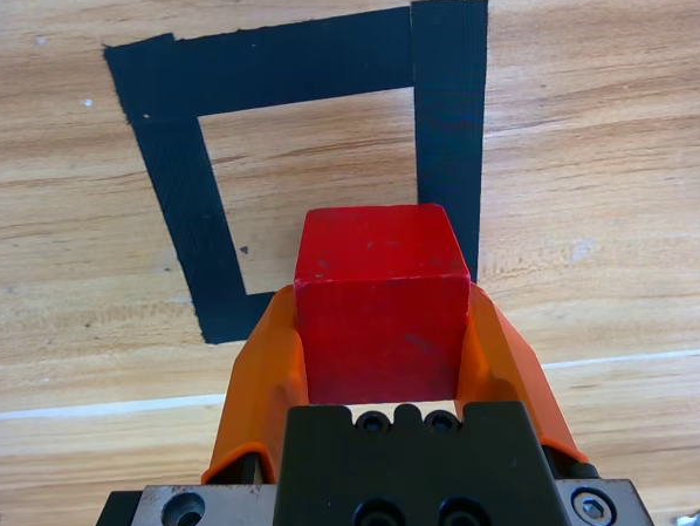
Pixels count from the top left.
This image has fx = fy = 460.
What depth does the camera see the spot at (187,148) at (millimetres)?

137 millimeters

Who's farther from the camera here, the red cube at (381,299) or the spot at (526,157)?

the spot at (526,157)

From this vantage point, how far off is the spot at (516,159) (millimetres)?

141 millimeters

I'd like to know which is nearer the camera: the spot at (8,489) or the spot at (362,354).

the spot at (362,354)

